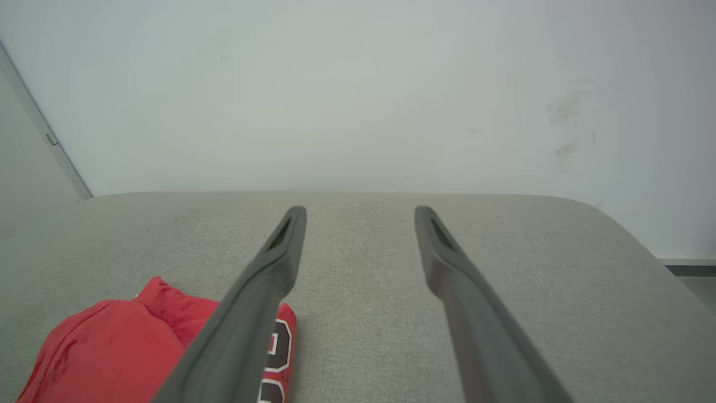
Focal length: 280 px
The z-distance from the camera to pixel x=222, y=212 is 0.489m.
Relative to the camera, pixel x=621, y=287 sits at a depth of 0.293m.
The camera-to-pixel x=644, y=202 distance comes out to 0.619m.
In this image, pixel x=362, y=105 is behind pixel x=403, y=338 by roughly 0.365m.
